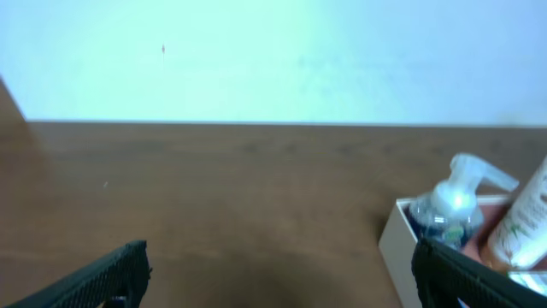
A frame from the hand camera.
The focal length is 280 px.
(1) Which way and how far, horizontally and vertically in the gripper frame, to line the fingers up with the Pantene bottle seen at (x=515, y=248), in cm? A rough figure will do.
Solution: Right 28 cm, down 17 cm
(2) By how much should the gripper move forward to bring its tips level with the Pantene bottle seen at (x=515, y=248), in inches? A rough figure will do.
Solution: 7 in
